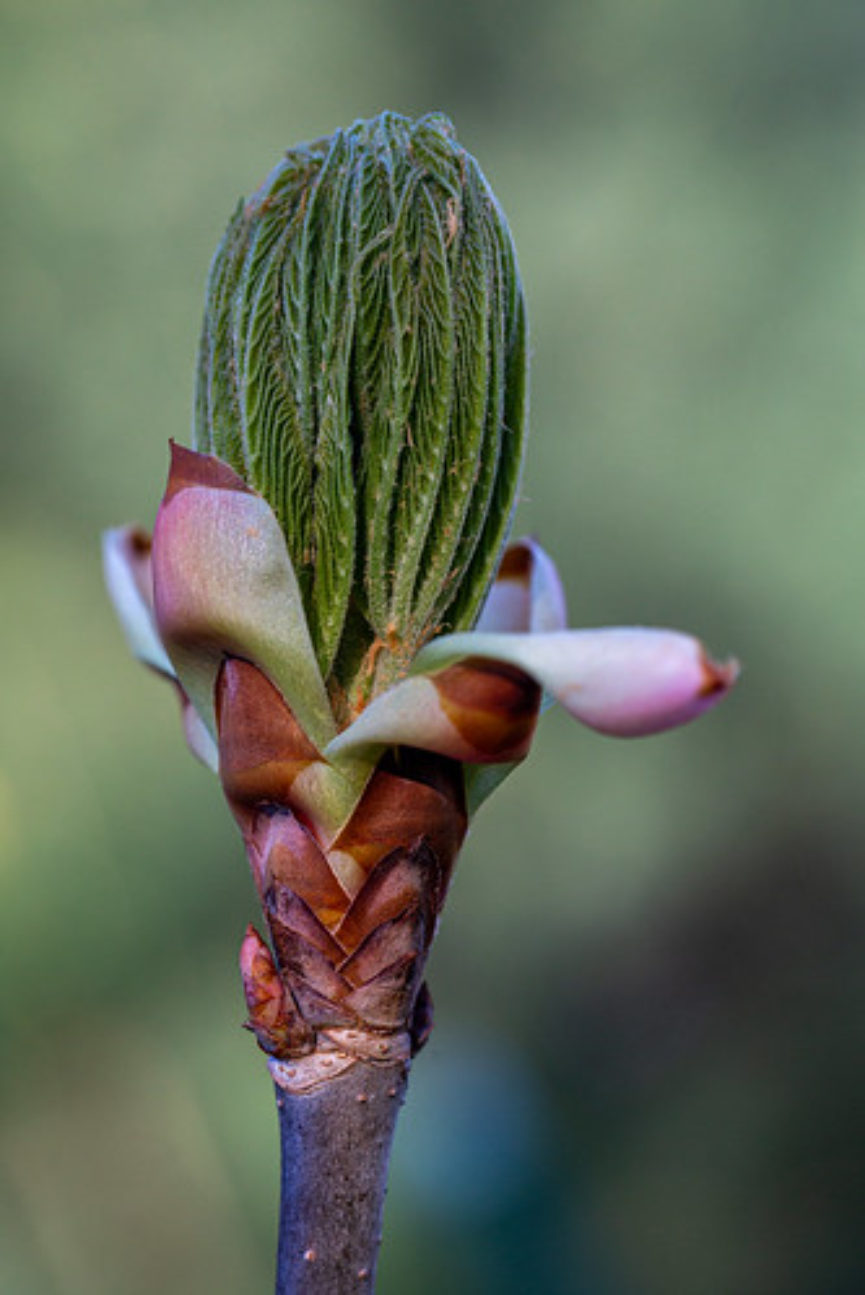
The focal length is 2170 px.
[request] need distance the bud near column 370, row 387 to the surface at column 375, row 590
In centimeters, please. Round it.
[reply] 1 centimetre
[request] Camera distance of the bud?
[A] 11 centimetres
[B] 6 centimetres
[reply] A
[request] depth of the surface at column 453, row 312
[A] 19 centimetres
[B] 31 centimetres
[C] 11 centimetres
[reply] C
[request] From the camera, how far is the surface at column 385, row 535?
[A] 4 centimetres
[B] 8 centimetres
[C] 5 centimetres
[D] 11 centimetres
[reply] D
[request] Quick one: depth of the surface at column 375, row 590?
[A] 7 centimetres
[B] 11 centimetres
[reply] B
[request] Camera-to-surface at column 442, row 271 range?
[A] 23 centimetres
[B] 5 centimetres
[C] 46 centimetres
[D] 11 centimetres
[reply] D
